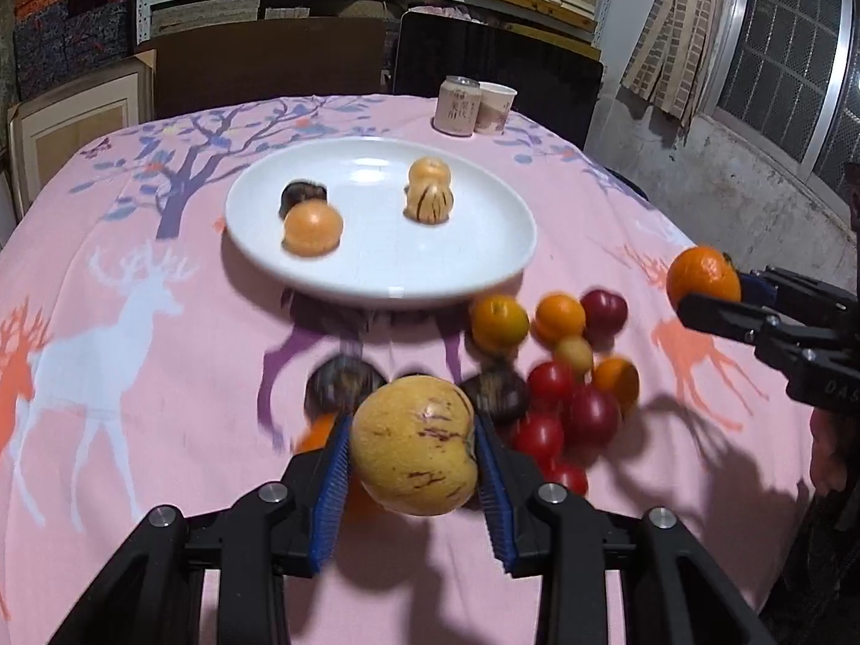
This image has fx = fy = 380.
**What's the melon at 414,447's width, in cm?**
3.5

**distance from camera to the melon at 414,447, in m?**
0.092

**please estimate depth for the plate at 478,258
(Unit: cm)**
30.0

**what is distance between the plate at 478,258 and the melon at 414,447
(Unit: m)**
0.233

